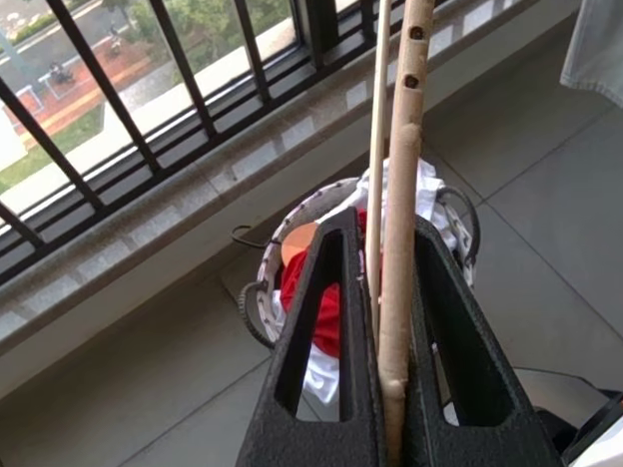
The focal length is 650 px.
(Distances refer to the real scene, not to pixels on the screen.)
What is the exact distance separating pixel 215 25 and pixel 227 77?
0.14 meters

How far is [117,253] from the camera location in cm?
128.6

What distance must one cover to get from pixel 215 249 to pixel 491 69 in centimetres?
81.5

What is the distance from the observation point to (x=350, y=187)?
1.21 meters

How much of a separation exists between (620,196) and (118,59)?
45.43 inches

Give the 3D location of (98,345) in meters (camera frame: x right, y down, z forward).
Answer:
(-0.485, 0.256, 1.489)

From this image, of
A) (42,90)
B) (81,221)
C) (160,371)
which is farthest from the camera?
(160,371)

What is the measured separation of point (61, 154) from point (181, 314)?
52.0cm

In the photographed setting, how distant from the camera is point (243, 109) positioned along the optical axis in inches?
52.20

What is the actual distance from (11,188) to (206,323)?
531 millimetres

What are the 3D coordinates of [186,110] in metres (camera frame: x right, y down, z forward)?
(-0.242, -0.240, 1.286)

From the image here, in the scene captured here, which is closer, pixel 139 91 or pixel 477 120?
pixel 139 91

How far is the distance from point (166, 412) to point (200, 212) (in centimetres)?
46.0

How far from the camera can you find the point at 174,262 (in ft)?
4.64

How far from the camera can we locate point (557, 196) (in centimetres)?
154.7

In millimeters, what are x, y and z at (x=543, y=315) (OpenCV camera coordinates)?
(513, 181, 1430)

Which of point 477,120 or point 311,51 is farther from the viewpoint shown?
point 477,120

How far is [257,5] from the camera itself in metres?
1.21

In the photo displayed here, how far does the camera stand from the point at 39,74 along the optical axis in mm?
1013

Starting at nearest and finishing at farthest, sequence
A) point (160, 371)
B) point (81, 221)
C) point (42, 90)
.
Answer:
point (42, 90) → point (81, 221) → point (160, 371)

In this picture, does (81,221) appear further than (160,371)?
No

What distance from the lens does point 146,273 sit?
1.38 metres

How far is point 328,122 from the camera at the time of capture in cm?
136.8
